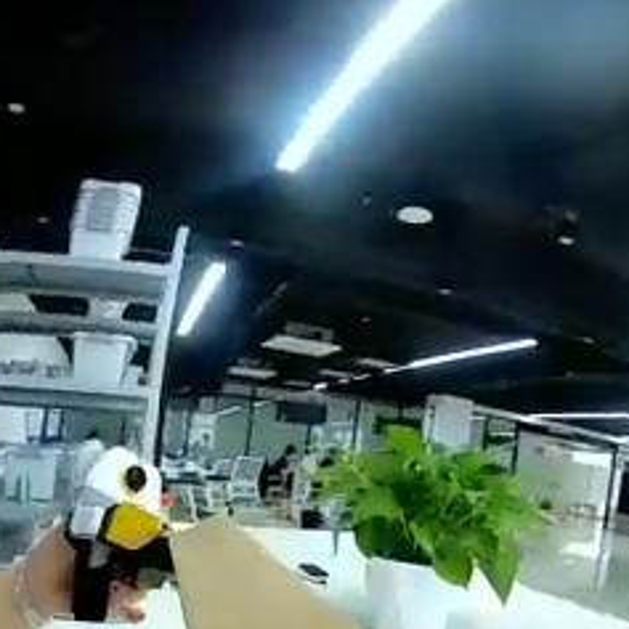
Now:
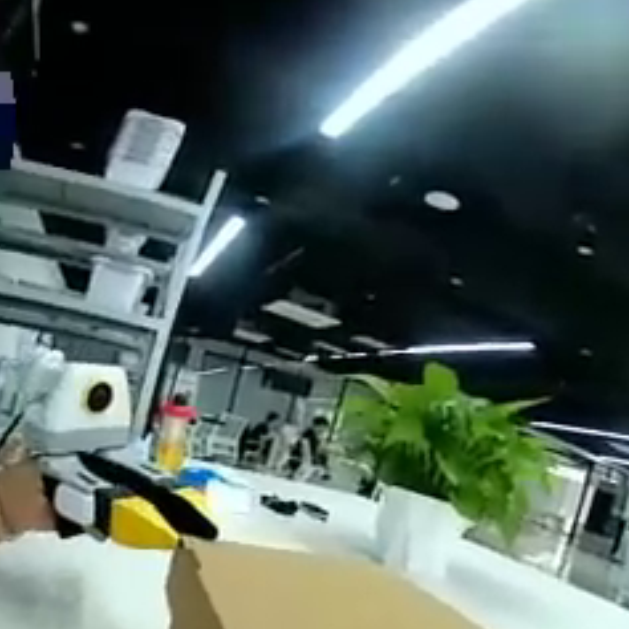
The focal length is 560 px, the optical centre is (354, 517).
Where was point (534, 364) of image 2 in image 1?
[540, 359]
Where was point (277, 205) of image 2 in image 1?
[252, 245]
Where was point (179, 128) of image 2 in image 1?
[135, 191]
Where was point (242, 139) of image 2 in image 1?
[203, 186]
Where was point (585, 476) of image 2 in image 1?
[610, 459]
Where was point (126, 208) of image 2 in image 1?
[97, 279]
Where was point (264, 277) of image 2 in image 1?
[253, 318]
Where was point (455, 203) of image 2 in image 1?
[427, 215]
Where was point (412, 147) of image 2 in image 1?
[372, 166]
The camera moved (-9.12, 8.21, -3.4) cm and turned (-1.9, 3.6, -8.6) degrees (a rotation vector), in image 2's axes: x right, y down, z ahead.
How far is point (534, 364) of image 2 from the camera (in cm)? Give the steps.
Match in image 1: (540, 359)
Lens distortion: too large to triangulate
Estimated depth ≈ 543.1 cm
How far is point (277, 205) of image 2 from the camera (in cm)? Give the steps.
Match in image 1: (252, 245)
Lens distortion: too large to triangulate
Estimated depth ≈ 382.0 cm
